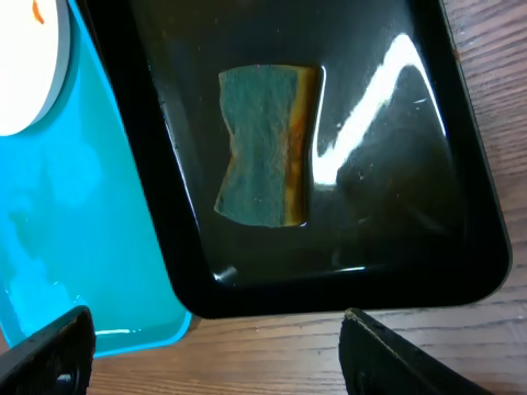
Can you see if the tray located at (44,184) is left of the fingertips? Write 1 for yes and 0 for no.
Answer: 1
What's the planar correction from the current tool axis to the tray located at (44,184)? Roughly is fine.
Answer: 7 in to the left / 3 in down
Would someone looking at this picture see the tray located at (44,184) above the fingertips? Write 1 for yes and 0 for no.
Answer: 1
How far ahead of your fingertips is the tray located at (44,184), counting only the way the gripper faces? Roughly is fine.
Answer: 10 in
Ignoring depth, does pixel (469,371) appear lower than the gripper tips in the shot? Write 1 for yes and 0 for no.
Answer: 1
